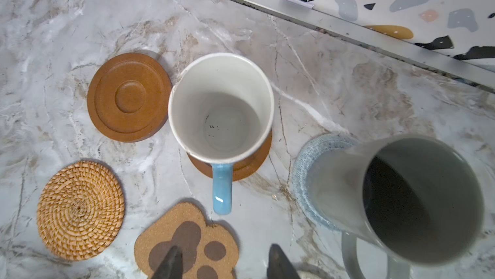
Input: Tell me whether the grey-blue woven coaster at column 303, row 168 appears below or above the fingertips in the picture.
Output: Above
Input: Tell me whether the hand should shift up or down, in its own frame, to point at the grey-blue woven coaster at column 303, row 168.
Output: Down
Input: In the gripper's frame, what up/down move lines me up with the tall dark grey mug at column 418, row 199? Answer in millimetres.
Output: 36 mm down
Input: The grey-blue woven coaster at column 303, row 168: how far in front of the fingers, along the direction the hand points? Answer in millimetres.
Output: 153 mm
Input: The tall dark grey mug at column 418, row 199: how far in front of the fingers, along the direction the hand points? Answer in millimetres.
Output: 74 mm
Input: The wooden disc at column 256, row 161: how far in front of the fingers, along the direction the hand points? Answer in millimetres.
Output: 156 mm
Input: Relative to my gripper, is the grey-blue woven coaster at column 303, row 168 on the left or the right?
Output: Right
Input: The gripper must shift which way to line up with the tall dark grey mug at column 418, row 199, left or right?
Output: Right
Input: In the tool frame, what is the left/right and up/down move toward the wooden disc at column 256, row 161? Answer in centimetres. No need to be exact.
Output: 3 cm to the right and 6 cm down
